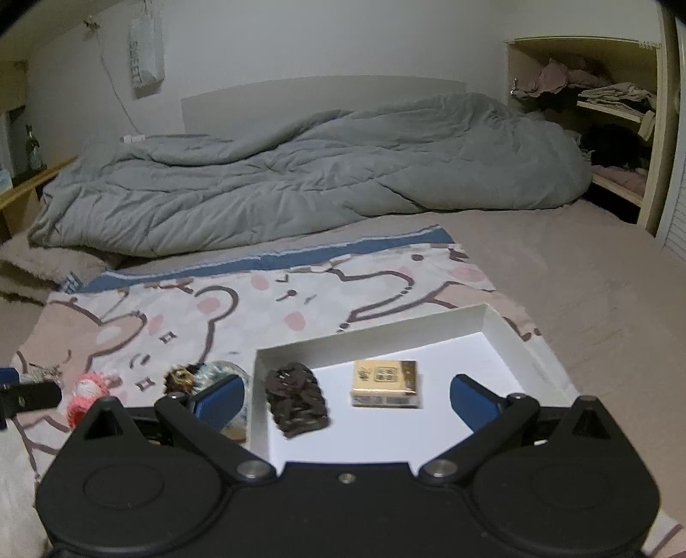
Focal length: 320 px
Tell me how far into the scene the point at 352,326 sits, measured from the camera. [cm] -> 47 cm.
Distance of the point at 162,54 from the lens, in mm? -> 808 mm.
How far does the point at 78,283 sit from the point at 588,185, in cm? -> 157 cm.
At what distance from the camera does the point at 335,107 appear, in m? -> 1.10 m.
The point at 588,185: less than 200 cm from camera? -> Yes.
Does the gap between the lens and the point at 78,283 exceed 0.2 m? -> Yes.
